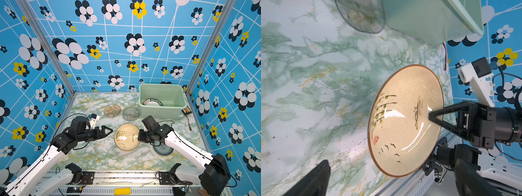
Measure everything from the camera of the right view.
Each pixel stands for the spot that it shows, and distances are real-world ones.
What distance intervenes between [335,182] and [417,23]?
1.398 feet

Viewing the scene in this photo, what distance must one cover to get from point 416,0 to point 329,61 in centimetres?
23.8

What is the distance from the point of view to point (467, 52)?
701 millimetres

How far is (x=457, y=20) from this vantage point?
358 millimetres

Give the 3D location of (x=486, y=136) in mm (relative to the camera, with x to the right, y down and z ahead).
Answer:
(156, 59, 215)

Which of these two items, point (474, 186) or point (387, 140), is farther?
point (387, 140)

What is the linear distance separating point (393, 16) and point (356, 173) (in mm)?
388

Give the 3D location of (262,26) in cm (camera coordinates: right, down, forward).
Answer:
(-20.1, -10.4, 19.4)

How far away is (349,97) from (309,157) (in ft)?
0.42

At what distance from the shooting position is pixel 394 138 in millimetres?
239

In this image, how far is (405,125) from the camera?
0.832 ft

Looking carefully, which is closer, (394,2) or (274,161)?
(274,161)

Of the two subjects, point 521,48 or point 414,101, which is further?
point 521,48

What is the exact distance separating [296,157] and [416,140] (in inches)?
8.63

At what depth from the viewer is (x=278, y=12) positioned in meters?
0.21

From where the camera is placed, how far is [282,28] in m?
0.21

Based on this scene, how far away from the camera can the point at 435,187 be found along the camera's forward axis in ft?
1.74

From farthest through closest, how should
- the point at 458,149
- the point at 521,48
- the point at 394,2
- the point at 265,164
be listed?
the point at 521,48 → the point at 458,149 → the point at 394,2 → the point at 265,164

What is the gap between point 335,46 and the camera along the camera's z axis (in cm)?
27.5

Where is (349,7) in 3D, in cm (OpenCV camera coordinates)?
(-10.3, -20.3, 30.3)

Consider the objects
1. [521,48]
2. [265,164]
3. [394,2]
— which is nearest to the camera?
[265,164]

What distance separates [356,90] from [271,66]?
0.15m

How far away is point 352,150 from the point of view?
28.9 cm
